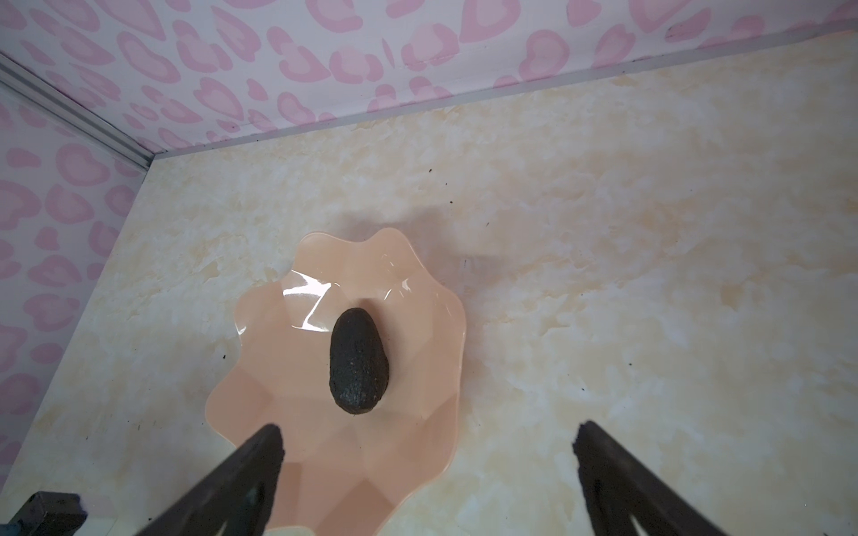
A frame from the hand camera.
**How would the fingertips need to move, in millimetres along the camera axes x right, y down, z forward, to reach the avocado? Give x, y, z.**
(-58, 26, 171)

